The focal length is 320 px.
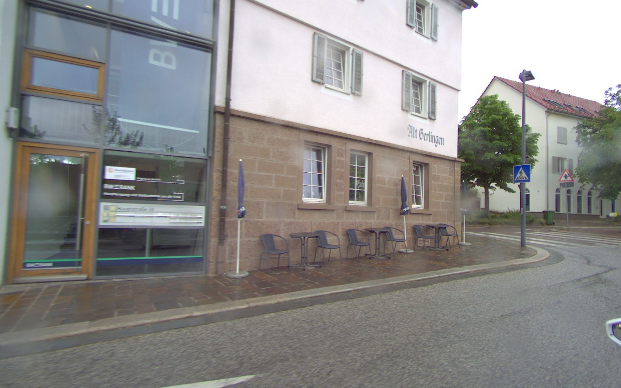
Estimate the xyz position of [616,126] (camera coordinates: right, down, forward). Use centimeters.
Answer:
(1498, -330, 1571)

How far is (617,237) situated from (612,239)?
138 cm

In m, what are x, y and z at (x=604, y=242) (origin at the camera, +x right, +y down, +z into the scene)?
(11.05, 1.67, 12.09)

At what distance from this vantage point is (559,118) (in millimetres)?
32972

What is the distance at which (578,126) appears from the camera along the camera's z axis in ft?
92.0

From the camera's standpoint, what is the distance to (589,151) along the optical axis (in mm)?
17400

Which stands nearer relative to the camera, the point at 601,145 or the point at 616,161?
the point at 601,145

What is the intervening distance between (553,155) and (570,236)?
2342 cm

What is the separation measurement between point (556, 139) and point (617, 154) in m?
18.8

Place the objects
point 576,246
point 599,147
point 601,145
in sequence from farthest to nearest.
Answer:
point 599,147 → point 601,145 → point 576,246

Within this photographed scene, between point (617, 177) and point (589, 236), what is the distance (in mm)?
5182

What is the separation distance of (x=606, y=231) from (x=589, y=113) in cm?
2566

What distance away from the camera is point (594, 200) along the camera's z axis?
3488cm

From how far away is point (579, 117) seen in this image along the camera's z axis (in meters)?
34.3

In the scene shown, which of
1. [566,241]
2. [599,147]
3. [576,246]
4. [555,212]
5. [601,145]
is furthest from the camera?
[555,212]

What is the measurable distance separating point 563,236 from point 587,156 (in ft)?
28.2

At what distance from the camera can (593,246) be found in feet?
36.2

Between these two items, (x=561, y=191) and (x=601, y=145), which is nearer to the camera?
(x=601, y=145)

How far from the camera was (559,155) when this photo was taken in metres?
33.1

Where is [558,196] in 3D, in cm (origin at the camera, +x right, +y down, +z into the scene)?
(2511, 3, 3256)

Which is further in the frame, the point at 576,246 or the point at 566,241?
the point at 566,241

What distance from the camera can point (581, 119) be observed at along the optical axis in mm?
28144

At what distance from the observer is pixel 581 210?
33.9 metres
